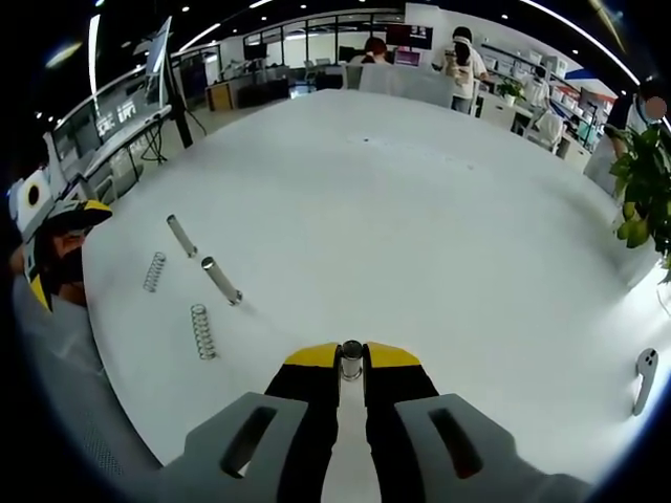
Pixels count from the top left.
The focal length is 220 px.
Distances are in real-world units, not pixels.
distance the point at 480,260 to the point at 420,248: 7 centimetres
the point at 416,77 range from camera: 77 centimetres
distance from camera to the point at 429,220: 26 centimetres
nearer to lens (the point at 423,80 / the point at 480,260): the point at 480,260
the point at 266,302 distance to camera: 19 centimetres
